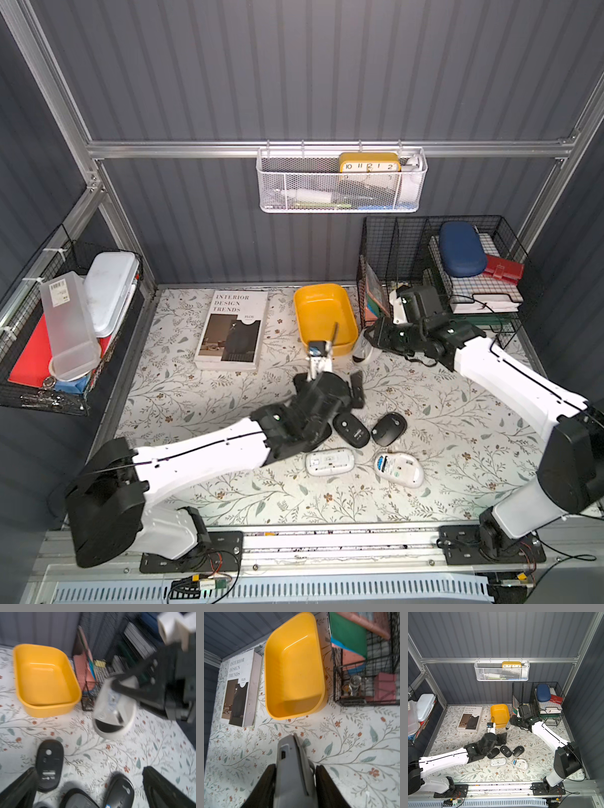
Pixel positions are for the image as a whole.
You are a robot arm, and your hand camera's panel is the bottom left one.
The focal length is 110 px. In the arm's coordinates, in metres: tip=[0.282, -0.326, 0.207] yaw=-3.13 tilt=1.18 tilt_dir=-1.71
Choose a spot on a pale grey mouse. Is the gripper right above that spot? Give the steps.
Pale grey mouse: pixel (115, 712)
Going straight down, the gripper lands at: (58, 791)
Error right in the image ≈ 0.039 m
Error up in the image ≈ 0.072 m
Image right, in the arm's axes = (cos(yaw), sin(yaw)) = (cos(-3.13), sin(-3.13)) = (-1.000, -0.012)
Image up, in the arm's axes = (-sin(yaw), cos(yaw)) = (0.012, -1.000)
Move = error right · image right + error up · image up = 0.039 · (-1.000, -0.012) + 0.072 · (0.012, -1.000) = (-0.038, -0.072) m
Goal = tip + move = (0.282, -0.326) + (-0.038, -0.072) = (0.244, -0.398) m
Length of the move = √((-0.038)² + (-0.072)²) = 0.081 m
Lined up (within 0.02 m)? 0.081 ≥ 0.02, so no
